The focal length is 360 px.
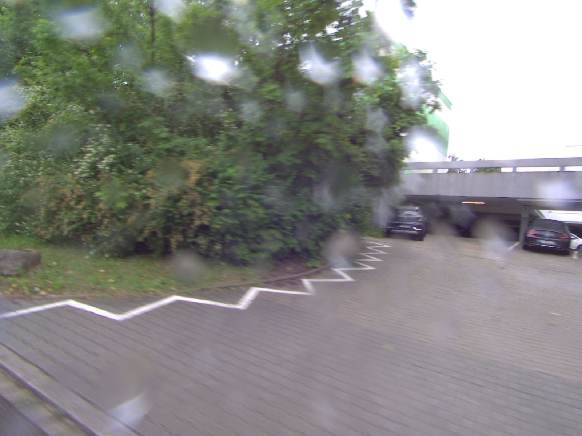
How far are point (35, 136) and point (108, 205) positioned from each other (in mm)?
4894

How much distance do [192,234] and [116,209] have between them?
55.1 inches

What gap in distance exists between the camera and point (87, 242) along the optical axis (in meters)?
7.09

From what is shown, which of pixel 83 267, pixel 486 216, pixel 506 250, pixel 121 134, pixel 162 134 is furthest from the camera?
pixel 486 216

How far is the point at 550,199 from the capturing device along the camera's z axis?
1704 cm

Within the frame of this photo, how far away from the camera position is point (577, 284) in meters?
8.60

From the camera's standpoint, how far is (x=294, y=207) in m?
7.29

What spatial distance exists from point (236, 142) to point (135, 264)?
323 cm

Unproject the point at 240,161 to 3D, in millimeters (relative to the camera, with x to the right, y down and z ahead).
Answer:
(-933, -1016, 6769)

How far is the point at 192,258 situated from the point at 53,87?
13.1 ft

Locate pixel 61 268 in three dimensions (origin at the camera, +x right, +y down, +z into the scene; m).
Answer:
(-3.90, 0.83, 6.31)

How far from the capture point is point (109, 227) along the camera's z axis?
6.72 meters

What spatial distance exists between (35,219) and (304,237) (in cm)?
587

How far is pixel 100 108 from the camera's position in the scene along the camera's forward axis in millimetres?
7652

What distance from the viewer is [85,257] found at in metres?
7.18

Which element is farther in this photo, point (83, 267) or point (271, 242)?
point (271, 242)

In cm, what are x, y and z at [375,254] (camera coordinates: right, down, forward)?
(251, 105, 1056)

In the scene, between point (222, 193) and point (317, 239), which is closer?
point (222, 193)

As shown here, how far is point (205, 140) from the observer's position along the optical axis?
741 cm

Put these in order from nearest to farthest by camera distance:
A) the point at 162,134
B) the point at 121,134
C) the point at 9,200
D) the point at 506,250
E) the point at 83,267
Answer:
the point at 83,267 → the point at 162,134 → the point at 121,134 → the point at 9,200 → the point at 506,250

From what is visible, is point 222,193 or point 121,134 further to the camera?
point 121,134

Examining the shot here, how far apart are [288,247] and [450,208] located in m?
25.7

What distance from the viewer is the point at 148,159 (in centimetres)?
734
